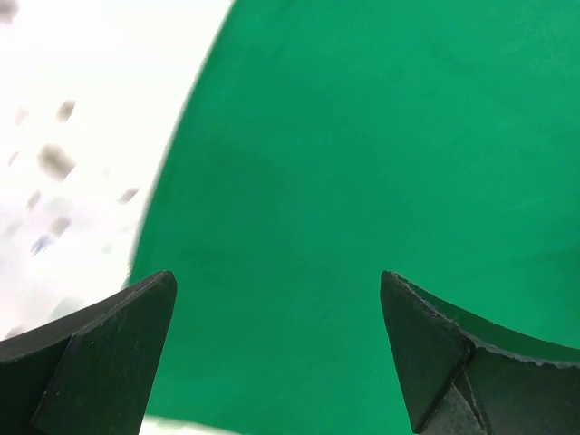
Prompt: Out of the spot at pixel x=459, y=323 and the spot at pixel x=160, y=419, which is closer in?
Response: the spot at pixel x=459, y=323

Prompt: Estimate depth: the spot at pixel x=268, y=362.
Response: approximately 26.3 centimeters

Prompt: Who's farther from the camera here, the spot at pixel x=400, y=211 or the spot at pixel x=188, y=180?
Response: the spot at pixel x=400, y=211

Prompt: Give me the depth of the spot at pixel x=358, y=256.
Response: approximately 27.4 centimeters

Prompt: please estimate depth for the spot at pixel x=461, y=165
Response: approximately 29.2 centimeters

